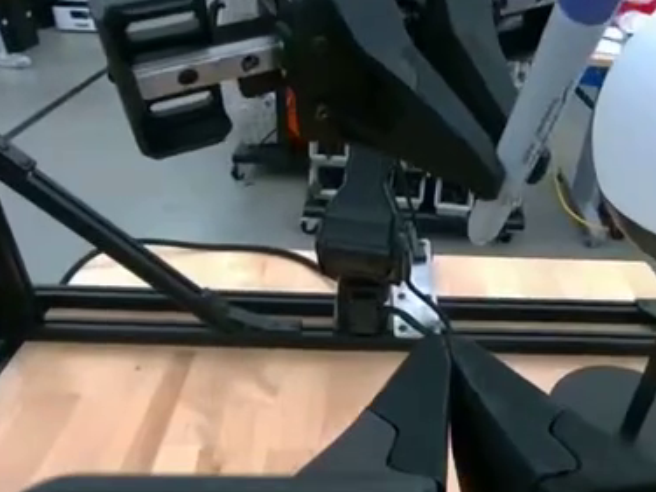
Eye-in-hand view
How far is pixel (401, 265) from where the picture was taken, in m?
0.560 meters.

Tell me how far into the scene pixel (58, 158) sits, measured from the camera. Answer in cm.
297.6 centimeters.

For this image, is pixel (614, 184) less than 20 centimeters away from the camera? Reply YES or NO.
NO.

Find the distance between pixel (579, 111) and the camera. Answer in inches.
121.6 inches.

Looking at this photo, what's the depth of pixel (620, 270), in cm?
70.2 centimeters.

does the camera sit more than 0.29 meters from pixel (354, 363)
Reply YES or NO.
YES.

